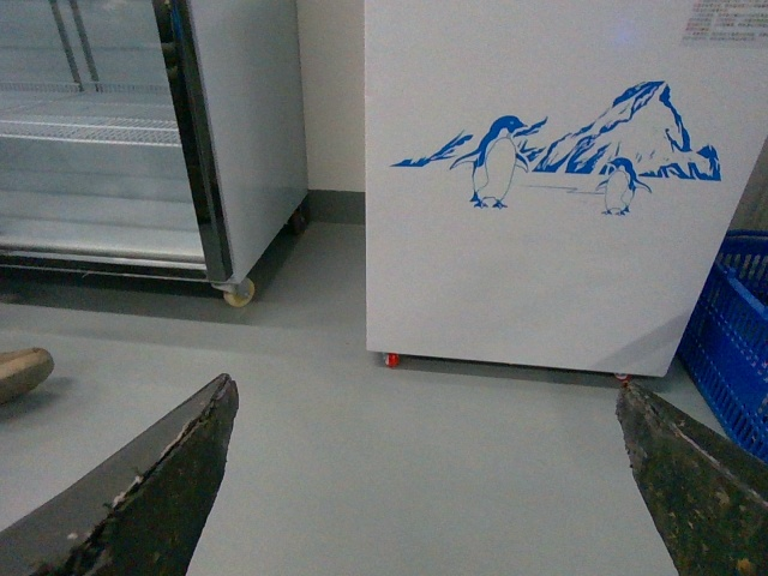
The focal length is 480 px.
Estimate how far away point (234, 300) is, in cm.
101.9
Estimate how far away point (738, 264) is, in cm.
87.3
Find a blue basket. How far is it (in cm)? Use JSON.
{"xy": [724, 347], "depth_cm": 76.4}
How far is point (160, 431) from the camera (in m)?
0.08
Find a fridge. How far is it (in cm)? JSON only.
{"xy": [564, 149], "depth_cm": 62.2}
